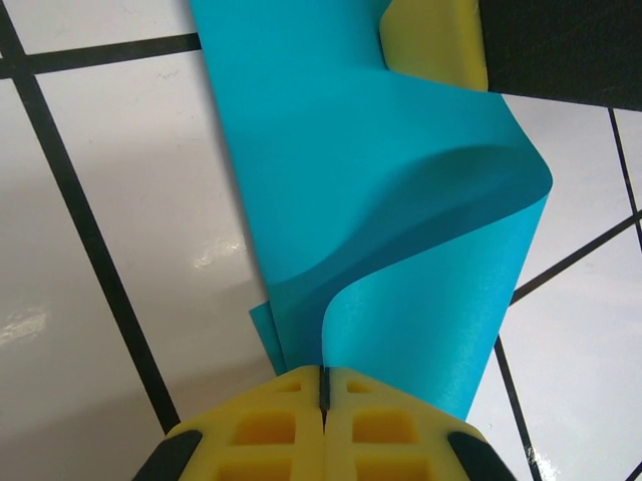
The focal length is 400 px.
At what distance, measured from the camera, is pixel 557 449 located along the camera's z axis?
146 mm

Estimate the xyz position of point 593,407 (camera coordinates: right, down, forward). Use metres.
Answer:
(0.110, 0.066, 0.157)

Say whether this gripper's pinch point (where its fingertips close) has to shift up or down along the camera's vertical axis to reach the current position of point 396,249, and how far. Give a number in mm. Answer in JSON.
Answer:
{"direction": "up", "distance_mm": 32}

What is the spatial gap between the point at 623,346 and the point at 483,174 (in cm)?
11.2

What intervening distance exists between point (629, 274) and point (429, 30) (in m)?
0.148

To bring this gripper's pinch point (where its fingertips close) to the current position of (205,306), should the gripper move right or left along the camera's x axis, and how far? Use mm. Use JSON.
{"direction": "left", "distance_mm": 28}

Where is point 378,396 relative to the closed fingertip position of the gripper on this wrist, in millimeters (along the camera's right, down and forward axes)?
(10, -5, -18)

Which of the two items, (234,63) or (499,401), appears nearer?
(234,63)

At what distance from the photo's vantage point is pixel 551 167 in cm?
15.0

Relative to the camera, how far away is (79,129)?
0.270 ft

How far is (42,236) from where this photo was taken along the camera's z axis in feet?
0.259

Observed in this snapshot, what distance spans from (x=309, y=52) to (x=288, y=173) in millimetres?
33

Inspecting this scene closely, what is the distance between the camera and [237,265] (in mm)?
96

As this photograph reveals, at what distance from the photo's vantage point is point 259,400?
0.243ft

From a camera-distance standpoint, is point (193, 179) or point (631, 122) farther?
point (631, 122)

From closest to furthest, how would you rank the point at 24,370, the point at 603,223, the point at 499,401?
the point at 24,370 → the point at 499,401 → the point at 603,223

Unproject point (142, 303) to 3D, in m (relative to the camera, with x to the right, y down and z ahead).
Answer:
(-0.039, 0.013, 0.087)

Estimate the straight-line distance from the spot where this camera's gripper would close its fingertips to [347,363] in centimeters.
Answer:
0.8

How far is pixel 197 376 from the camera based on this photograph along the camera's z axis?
3.59 inches

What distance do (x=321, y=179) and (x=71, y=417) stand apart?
0.076m

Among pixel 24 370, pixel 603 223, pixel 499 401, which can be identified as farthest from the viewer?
pixel 603 223

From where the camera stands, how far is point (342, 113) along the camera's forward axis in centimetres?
10.6

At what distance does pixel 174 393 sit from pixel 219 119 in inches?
2.54

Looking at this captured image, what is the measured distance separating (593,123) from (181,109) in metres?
0.163

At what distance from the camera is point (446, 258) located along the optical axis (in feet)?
0.358

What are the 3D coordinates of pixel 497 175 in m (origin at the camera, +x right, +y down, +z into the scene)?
(0.056, -0.021, 0.123)

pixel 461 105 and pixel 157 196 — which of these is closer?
pixel 157 196
